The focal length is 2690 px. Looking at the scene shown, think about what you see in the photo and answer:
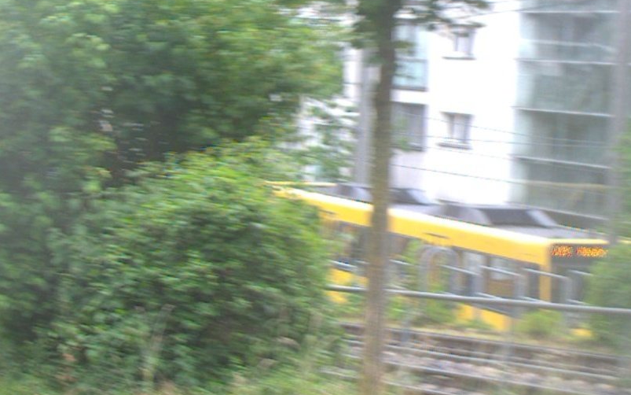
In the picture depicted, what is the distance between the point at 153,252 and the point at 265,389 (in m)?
3.03

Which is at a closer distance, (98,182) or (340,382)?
(340,382)

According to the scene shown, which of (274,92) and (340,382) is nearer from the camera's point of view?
(340,382)

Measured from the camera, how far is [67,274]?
21.1m

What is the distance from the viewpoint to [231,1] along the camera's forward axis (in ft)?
71.9

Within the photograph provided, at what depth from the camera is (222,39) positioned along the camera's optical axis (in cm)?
2085

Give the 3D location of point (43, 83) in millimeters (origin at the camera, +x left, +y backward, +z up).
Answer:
(2131, -21058, 886)

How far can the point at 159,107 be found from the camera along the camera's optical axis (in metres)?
21.3

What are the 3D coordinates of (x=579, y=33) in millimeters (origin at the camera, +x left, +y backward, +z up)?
(-7454, -76832, 4603)

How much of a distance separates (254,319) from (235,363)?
51 centimetres

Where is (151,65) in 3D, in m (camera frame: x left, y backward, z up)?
(1.28, -21.02, 1.02)

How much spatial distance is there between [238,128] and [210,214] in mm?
3231

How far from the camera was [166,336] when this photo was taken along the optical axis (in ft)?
59.5

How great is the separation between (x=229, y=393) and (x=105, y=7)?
4197 millimetres

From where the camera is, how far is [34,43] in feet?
68.5

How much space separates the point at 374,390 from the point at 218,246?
191 centimetres

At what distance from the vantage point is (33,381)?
2162 cm

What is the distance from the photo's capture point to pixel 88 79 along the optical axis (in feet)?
68.5

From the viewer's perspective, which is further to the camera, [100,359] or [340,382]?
[100,359]

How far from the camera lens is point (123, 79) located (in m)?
20.8

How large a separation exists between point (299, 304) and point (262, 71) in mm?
3152
